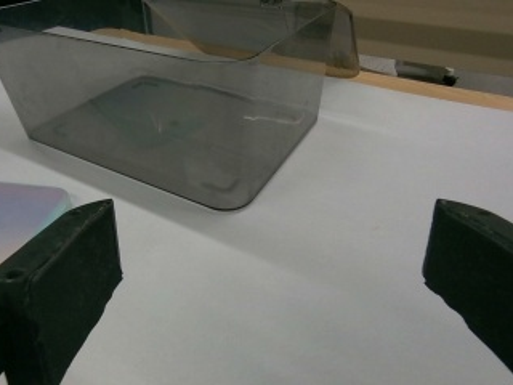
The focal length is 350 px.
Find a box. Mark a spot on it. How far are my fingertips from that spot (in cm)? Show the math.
Where the fingertips would meet: at (267, 212), depth ≈ 11.2 cm
Box: at (165, 87), depth ≈ 18.7 cm
Ahead = object depth - fingertip depth = 18.7 - 11.2 = 7.5 cm
Right of the fingertips ≈ -4.8 cm
Down from the fingertips ≈ -6.3 cm
Total distance = √(ahead² + right² + down²) = √(7.5² + (-4.8)² + (-6.3)²) = 10.9 cm
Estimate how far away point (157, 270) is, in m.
0.192
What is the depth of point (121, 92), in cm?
20.7
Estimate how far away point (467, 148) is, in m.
0.283
